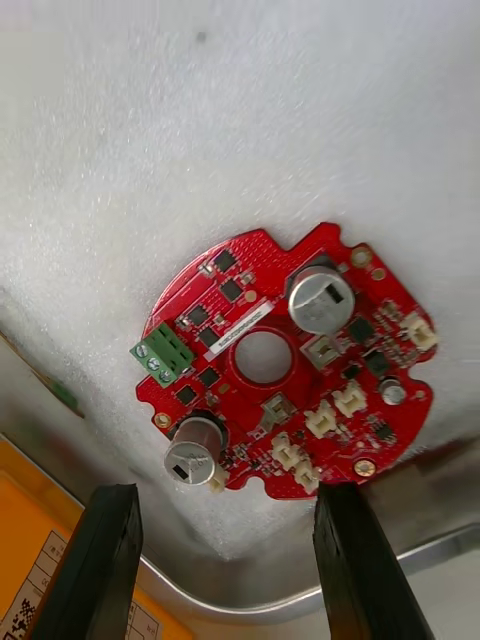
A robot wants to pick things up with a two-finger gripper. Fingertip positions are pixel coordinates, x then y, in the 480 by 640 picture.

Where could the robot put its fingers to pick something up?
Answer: [[252, 312], [389, 276]]

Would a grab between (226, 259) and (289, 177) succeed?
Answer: No

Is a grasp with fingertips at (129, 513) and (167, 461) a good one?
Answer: No

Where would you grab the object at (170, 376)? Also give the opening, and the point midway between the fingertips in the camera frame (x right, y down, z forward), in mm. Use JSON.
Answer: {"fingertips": [[134, 318], [190, 390]], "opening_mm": 29, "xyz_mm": [-22, 14, 127]}

